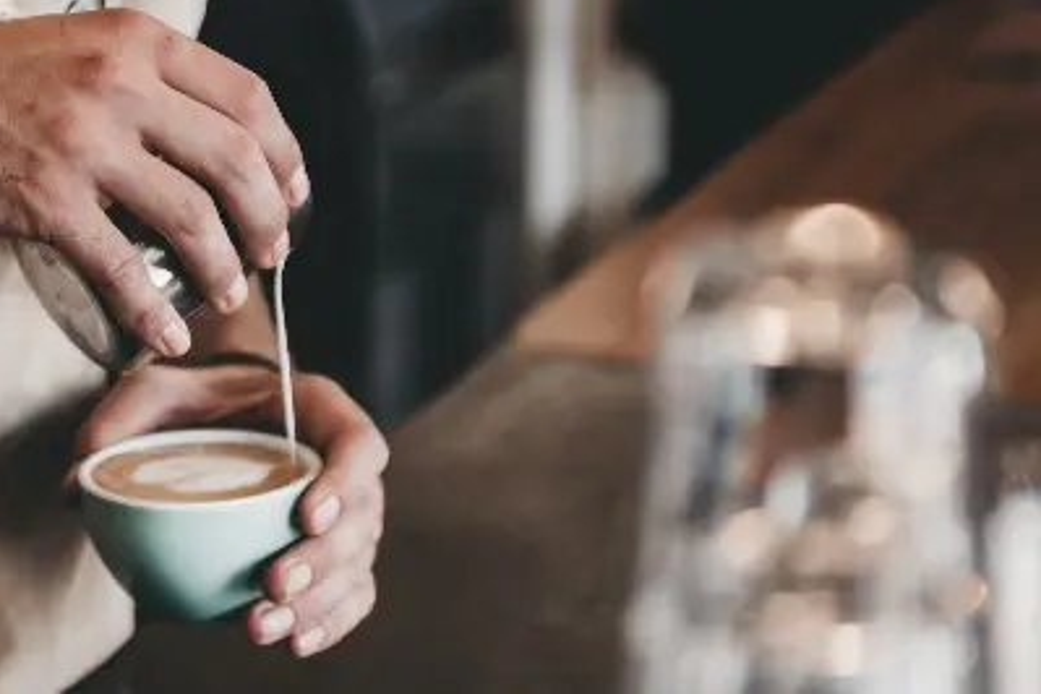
The cup rim near (196, 439) sits 117.9 cm from the camera.
Between the point at (19, 63) and the point at (830, 350), the one more in the foreground is the point at (19, 63).
The z-distance from the camera to the cup of cappuccino near (194, 515) is 106.0 cm.
From the look of it, the point at (100, 105) is 102.9 cm from the camera.
The point at (32, 97) sits 103.2 cm from the camera.
distance from the cup rim near (196, 439) to the cup of cappuccino near (194, 515) is roughly 12.1 cm
